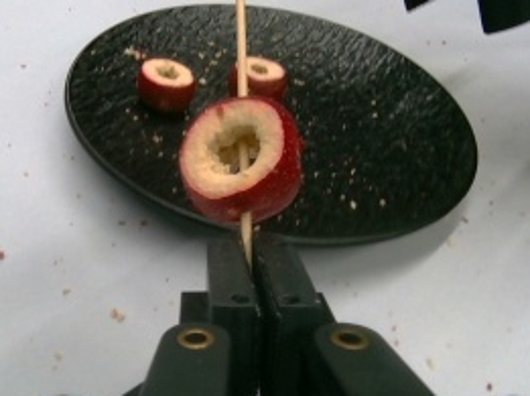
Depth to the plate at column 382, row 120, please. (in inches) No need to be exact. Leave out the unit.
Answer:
10
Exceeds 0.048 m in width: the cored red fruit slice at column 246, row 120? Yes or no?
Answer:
No
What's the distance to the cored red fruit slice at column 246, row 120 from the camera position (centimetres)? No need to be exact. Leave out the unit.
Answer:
9
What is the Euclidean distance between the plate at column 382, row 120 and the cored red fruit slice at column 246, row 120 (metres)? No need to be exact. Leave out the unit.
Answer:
0.18
